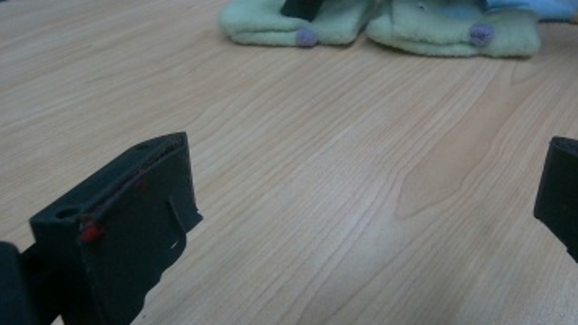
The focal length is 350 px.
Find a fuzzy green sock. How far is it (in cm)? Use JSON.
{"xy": [431, 23], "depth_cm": 23.7}
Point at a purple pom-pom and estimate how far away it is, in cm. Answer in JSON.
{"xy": [482, 33], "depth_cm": 23.2}
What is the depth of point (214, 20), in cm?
31.2
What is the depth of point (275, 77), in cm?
23.6
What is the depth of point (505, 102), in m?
0.204
